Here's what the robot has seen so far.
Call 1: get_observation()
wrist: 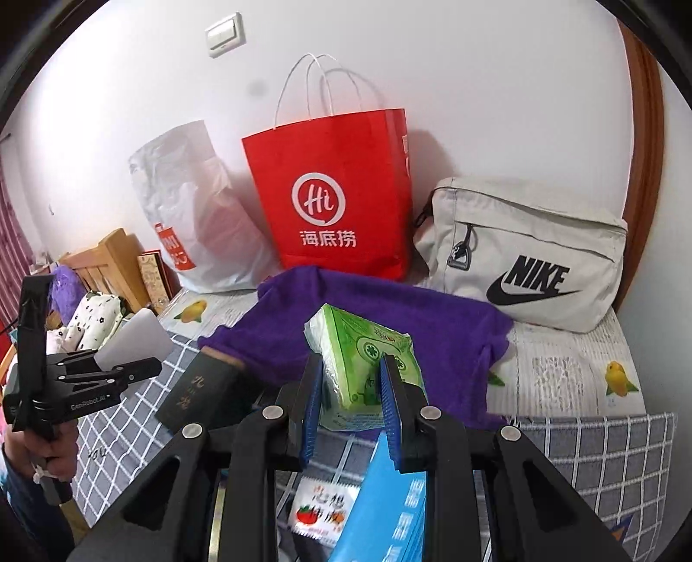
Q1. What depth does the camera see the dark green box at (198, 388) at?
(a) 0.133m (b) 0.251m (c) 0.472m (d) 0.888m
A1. (b) 0.251m

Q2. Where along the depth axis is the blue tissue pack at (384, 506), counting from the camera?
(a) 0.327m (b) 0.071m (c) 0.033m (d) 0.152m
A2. (d) 0.152m

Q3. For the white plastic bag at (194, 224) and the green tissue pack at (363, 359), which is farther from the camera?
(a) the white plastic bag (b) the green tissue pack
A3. (a) the white plastic bag

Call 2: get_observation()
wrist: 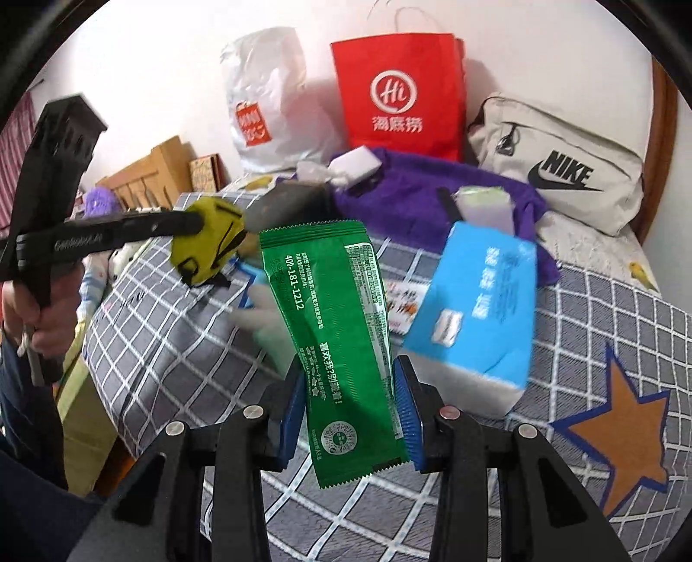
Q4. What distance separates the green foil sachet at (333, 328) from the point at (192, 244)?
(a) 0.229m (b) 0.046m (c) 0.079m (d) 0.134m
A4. (d) 0.134m

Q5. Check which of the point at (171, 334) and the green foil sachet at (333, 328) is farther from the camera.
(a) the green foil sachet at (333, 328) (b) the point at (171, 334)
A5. (b) the point at (171, 334)

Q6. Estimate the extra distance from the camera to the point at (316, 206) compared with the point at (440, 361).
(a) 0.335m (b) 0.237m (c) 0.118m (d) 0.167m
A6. (d) 0.167m

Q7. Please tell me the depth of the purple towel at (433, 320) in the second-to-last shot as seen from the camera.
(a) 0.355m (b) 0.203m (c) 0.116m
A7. (a) 0.355m

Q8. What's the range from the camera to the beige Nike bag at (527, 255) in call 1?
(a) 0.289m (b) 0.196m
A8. (a) 0.289m

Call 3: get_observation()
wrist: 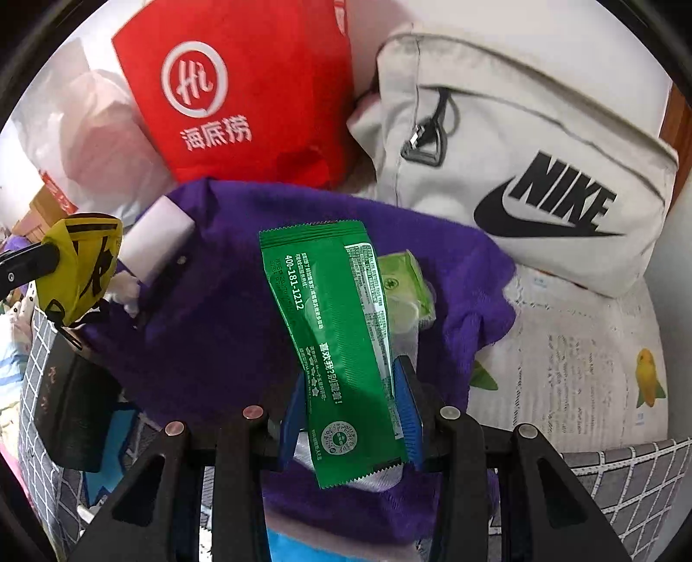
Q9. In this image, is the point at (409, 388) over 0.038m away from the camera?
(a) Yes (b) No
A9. (a) Yes

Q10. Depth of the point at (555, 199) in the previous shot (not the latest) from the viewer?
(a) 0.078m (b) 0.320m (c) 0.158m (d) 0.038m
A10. (b) 0.320m

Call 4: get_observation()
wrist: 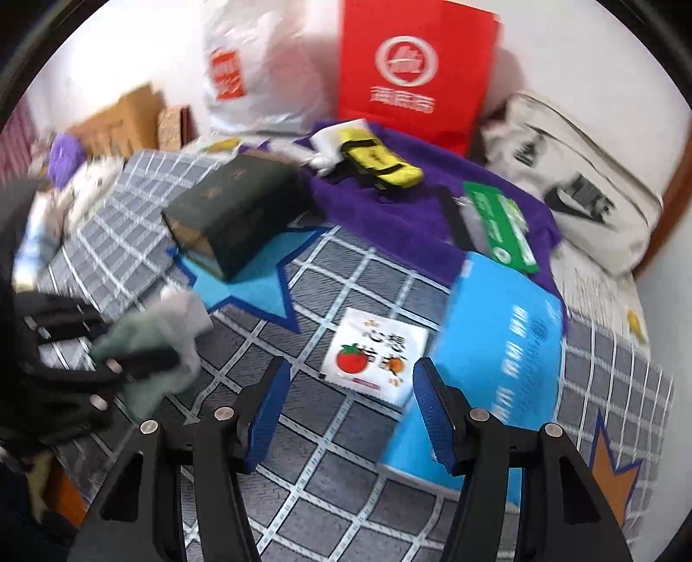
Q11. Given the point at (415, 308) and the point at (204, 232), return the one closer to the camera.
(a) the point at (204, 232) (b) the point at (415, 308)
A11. (a) the point at (204, 232)

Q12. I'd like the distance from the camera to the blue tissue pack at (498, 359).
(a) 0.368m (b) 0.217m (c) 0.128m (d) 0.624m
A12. (c) 0.128m

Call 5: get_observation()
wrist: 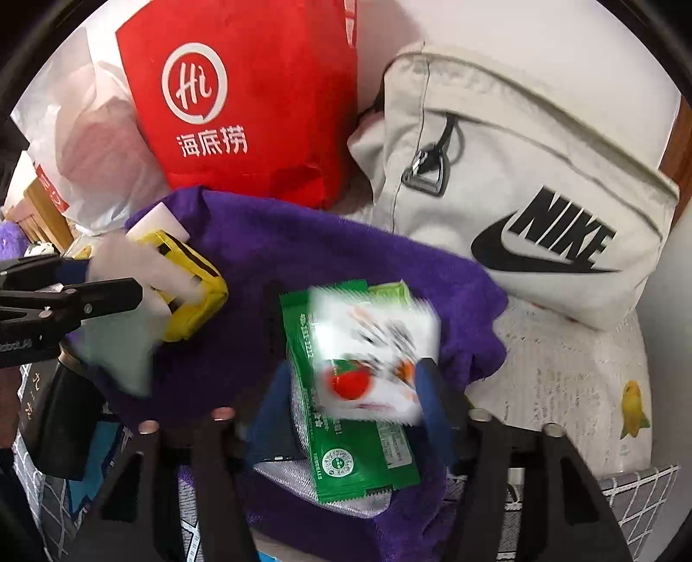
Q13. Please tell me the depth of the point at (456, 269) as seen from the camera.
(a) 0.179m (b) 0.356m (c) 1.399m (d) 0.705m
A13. (a) 0.179m

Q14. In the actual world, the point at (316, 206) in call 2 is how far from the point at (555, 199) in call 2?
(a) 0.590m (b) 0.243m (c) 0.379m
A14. (c) 0.379m

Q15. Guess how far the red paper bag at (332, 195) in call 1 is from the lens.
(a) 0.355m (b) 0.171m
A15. (a) 0.355m

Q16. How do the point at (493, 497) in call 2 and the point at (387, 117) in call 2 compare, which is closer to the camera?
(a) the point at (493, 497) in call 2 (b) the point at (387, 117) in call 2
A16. (a) the point at (493, 497) in call 2

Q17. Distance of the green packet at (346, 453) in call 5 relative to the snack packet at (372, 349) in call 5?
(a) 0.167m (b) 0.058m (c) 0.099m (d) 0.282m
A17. (b) 0.058m

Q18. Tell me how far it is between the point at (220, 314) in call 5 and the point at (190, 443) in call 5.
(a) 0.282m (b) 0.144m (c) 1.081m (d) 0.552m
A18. (b) 0.144m

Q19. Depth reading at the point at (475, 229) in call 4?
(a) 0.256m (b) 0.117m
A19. (a) 0.256m

